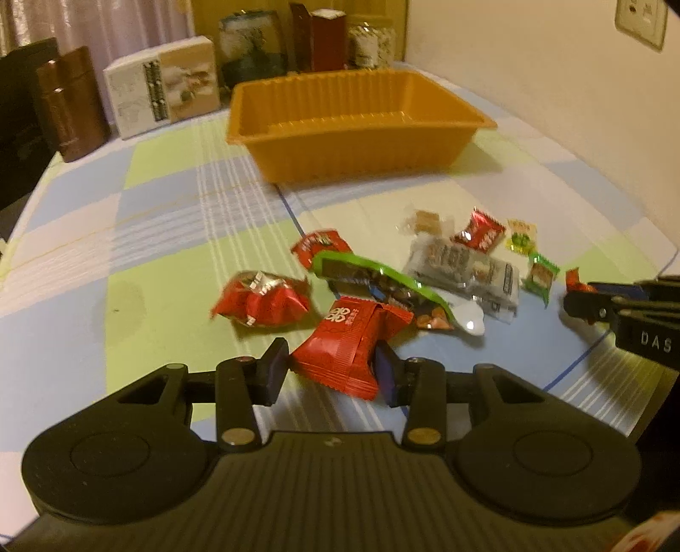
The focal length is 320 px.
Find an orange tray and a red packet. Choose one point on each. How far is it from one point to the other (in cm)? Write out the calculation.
Orange tray: at (310, 131), depth ≈ 25.4 cm
Red packet: at (319, 240), depth ≈ 24.0 cm
Gap across the image ≈ 9.7 cm
Depth gap = 25.4 - 24.0 = 1.4 cm
Total distance = sqrt(gap across the image^2 + depth gap^2) = sqrt(9.7^2 + 1.4^2) = 9.8 cm
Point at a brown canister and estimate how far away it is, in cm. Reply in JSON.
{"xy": [81, 123], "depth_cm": 37.2}
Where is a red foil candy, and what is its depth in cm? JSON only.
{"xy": [336, 355], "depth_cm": 14.3}
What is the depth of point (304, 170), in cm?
30.4
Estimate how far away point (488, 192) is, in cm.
30.7
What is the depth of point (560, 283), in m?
0.222
